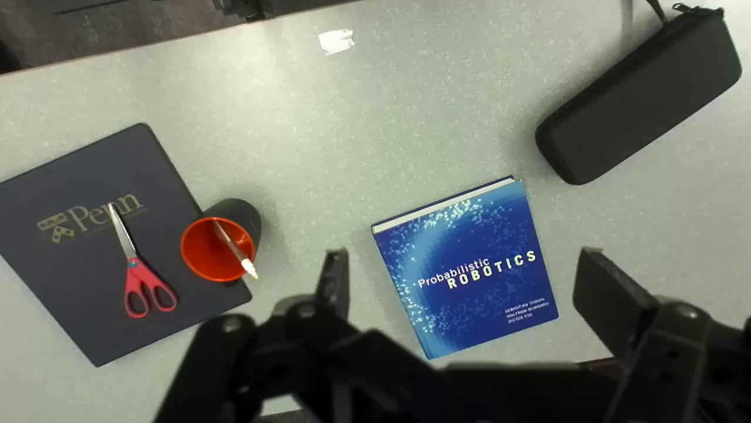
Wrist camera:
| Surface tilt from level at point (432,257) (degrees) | 4 |
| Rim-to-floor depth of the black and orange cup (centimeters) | 7.6 |
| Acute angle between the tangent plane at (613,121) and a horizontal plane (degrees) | 2 |
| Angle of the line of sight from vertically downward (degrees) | 24 |
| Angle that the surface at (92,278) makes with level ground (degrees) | 8 |
